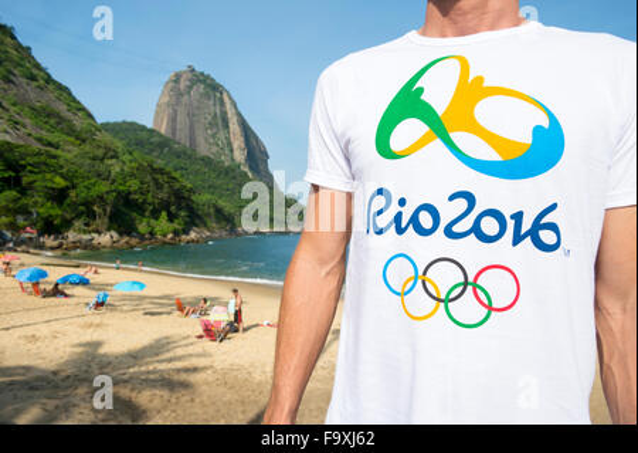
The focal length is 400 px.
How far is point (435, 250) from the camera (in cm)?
58.8
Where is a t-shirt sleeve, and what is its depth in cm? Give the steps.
Position in the image: (328, 139)
Edges: (323, 71), (331, 188)
Size in the image = sqrt((331 - 323)^2 + (188 - 71)^2) = 117 px
Real size ≈ 17.5 cm
Distance = focal length * real size / size in the image = 400 * 17.5 / 117 = 59.8 cm
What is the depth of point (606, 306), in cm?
58.5
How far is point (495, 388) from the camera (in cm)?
58.3
